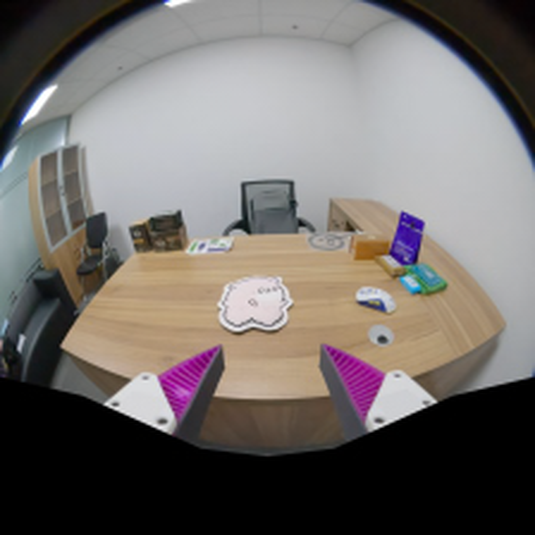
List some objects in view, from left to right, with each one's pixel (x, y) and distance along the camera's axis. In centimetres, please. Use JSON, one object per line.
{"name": "black office chair", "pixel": [96, 225], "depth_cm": 162.7}
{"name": "brown small box", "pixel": [139, 230], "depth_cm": 82.5}
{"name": "brown small box", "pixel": [170, 240], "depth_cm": 84.8}
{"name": "white paper booklet", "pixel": [218, 244], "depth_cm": 89.5}
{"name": "pink cartoon mat", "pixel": [261, 302], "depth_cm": 55.7}
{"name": "black office chair", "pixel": [268, 206], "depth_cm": 146.6}
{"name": "gray cartoon mat", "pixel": [340, 240], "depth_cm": 88.1}
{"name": "brown small box", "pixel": [364, 247], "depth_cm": 70.7}
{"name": "brown small box", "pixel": [388, 263], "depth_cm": 63.9}
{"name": "blue packet", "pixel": [409, 232], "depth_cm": 63.6}
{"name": "blue packet", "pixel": [409, 283], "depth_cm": 55.3}
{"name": "green packet", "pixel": [431, 280], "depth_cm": 53.7}

